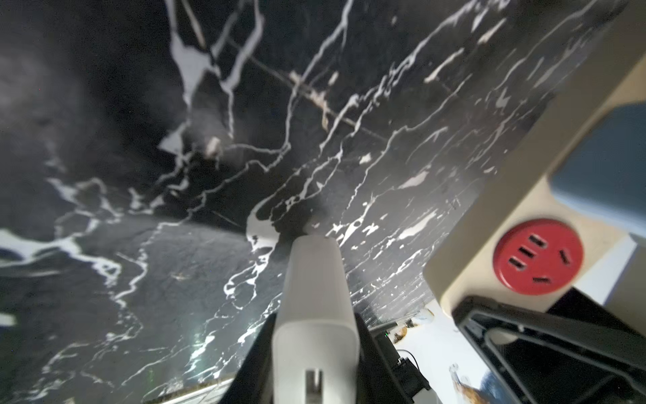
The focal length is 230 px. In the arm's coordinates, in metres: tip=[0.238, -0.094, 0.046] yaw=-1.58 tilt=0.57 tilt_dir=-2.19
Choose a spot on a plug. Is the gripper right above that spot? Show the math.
Plug: pixel (314, 314)
Going straight down, the gripper lands at: (280, 248)
Error right in the image ≈ -0.002 m
Error up in the image ≈ 0.027 m, after correcting for the viewing angle (in raw pixels, the point is below the landing spot)
Image right, in the arm's axes = (cos(yaw), sin(yaw)) = (cos(-1.58), sin(-1.58)) = (-0.009, -1.000)
Image up, in the arm's axes = (-sin(yaw), cos(yaw)) = (1.000, -0.009)
Move = error right × image right + error up × image up = -0.002 × (-0.009, -1.000) + 0.027 × (1.000, -0.009) = (0.027, 0.002) m
New position = tip + move = (0.238, -0.094) + (0.027, 0.002) = (0.265, -0.092) m
Length of the move = √(0.027² + 0.002²) = 0.027 m
Lined up (within 0.02 m)? 0.027 ≥ 0.02, so no
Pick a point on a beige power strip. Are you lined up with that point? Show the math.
Beige power strip: pixel (489, 217)
Going straight down, the gripper lands at: (280, 248)
Error right in the image ≈ 0.095 m
Error up in the image ≈ 0.018 m
Image right, in the arm's axes = (cos(yaw), sin(yaw)) = (cos(-1.58), sin(-1.58)) = (-0.009, -1.000)
Image up, in the arm's axes = (-sin(yaw), cos(yaw)) = (1.000, -0.009)
Move = error right × image right + error up × image up = 0.095 × (-0.009, -1.000) + 0.018 × (1.000, -0.009) = (0.017, -0.095) m
New position = tip + move = (0.238, -0.094) + (0.017, -0.095) = (0.255, -0.189) m
Length of the move = √(0.017² + (-0.095)²) = 0.097 m
Lined up (within 0.02 m)? 0.097 ≥ 0.02, so no
